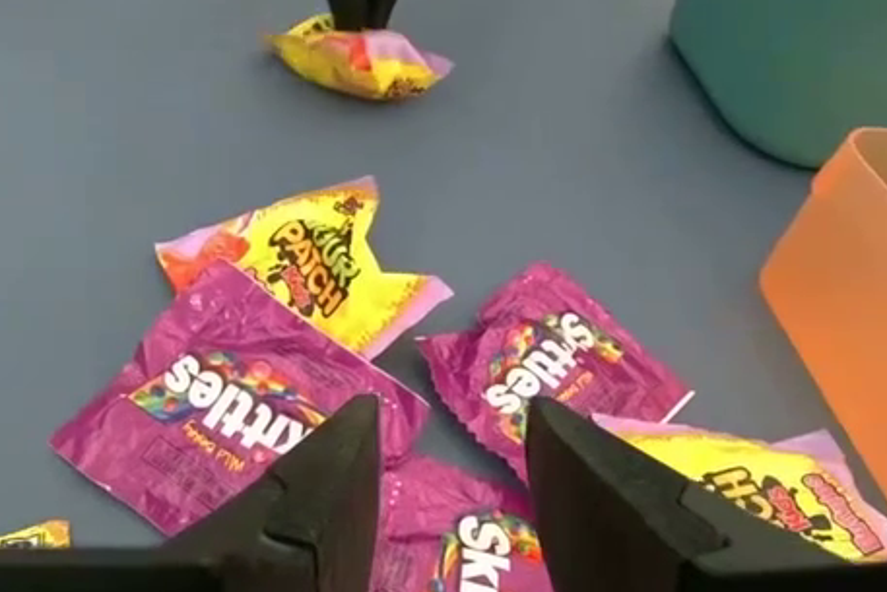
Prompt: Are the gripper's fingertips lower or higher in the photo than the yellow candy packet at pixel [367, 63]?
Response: lower

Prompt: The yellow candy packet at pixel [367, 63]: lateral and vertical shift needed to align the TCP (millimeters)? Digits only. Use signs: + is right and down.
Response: (-25, -60)

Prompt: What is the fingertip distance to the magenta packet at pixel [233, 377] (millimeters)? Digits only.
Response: 90

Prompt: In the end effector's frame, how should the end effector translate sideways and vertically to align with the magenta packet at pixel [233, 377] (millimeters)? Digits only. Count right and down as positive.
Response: (-58, 25)

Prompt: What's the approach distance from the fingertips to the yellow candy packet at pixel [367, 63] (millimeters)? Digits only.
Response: 192

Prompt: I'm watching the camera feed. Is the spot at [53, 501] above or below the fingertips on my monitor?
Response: below

